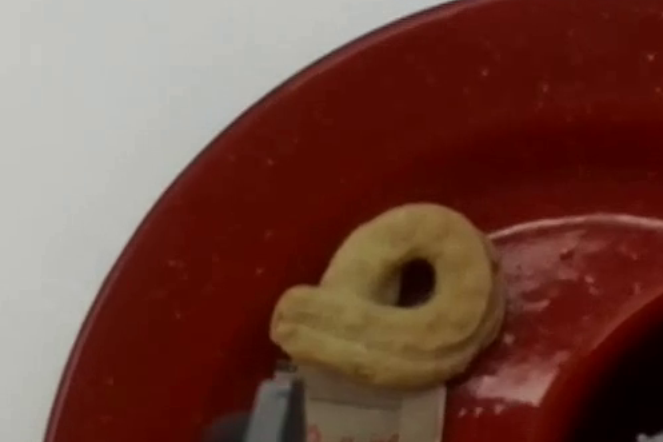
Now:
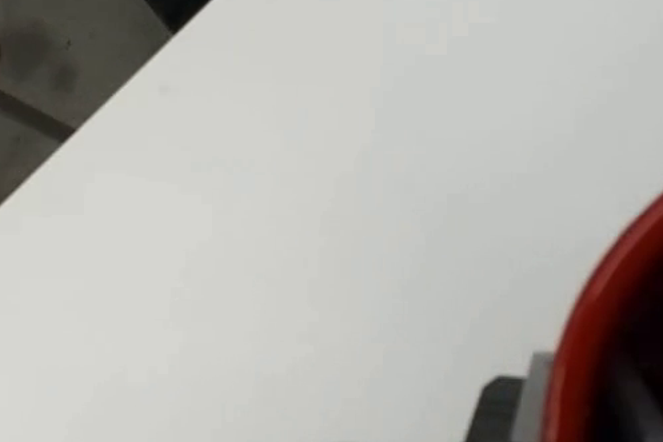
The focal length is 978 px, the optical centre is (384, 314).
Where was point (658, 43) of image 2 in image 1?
[27, 158]
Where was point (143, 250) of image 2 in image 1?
out of view
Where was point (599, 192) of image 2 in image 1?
out of view
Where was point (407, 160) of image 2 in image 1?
out of view
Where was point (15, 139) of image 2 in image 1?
out of view
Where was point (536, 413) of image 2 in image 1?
on the gripper
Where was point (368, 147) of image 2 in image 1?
out of view
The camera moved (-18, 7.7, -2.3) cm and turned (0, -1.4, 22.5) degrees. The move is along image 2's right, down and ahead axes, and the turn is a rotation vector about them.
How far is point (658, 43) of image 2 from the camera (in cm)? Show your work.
Same point in image 1: (27, 158)
Lens distortion: small
With the camera's turn undone = (27, 158) rotated by (0, 1.4, -22.5) degrees = (21, 302)
Parallax in x = 21 - 658 = -637 px
Pixels from centre = 21 - 384 = -363 px
Depth = (focal length * move right - pixels from centre * move ahead) / parallax = (978 * (-18) - (-363) * (-2.3)) / (-637) = (-17604 - 834.9) / (-637) = -18438.9 / (-637) = 28.9 cm
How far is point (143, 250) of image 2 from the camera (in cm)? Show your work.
Same point in image 1: out of view, so can't triangulate
Depth: about 32.5 cm
